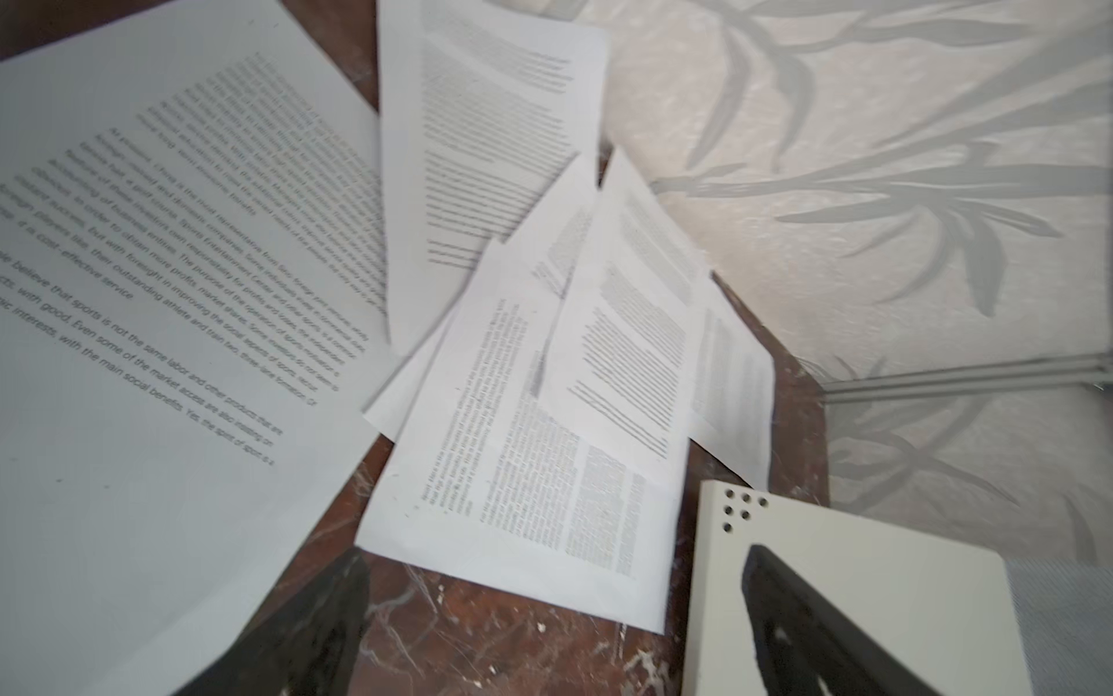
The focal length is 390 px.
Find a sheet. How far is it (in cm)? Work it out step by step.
Position in the image: (624, 351)
Edges: (609, 451), (643, 182)
Apparent span = √((643 − 609)² + (451 − 182)²) = 271 px
True span ≈ 29.4 cm
Depth = focal length × true span ÷ apparent span = 390 × 29.4 ÷ 271 = 42.3 cm
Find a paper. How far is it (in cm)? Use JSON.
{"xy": [488, 76], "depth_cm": 33.7}
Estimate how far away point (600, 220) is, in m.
0.40
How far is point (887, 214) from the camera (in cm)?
45.4
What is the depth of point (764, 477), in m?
0.54
